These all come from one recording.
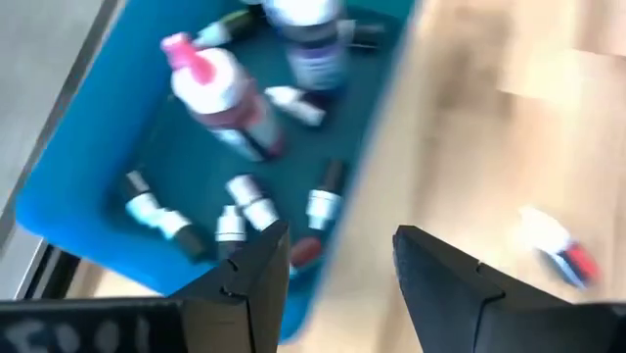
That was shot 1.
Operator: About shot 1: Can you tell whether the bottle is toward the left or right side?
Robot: Left.
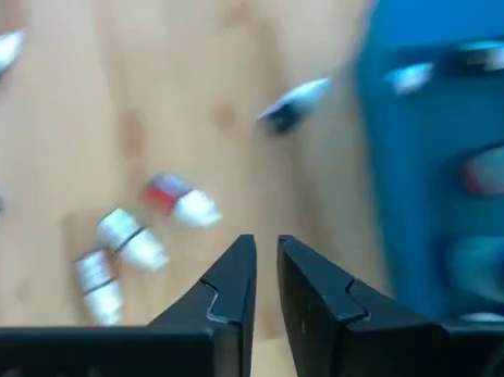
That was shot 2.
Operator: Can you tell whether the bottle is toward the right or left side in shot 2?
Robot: Left.
